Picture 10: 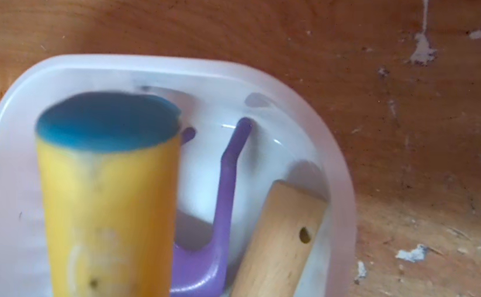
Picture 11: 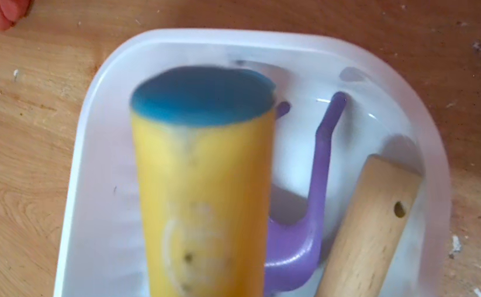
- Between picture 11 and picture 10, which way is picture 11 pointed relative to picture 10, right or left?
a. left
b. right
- a
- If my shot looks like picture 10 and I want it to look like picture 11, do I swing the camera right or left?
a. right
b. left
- b
